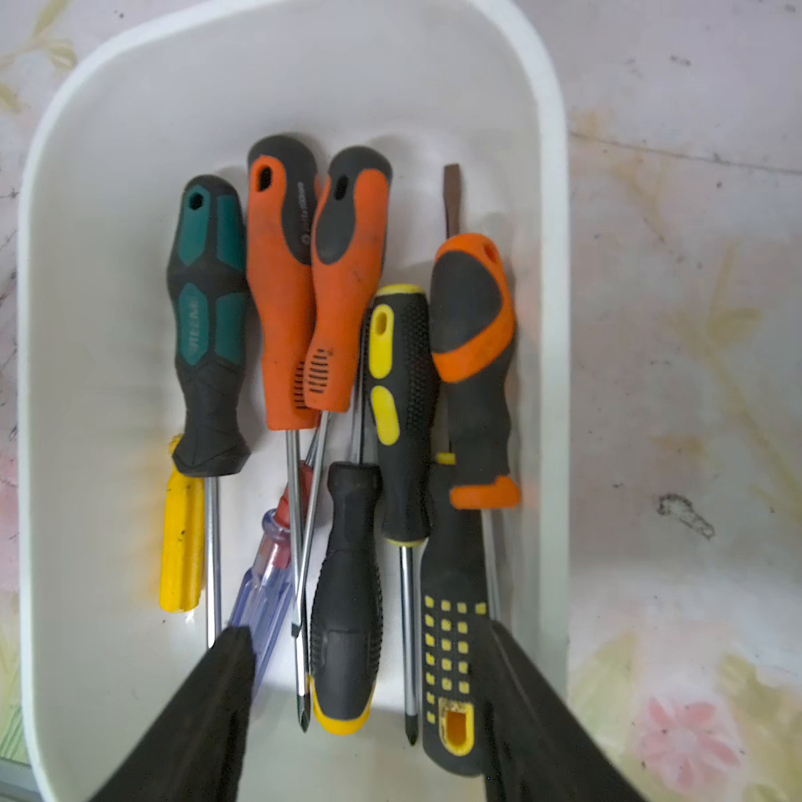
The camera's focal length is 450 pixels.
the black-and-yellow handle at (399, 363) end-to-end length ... 0.084 m
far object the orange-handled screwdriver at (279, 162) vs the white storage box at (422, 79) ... The orange-handled screwdriver
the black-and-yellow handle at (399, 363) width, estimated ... 0.020 m
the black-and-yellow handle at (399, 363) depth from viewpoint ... 0.149 m
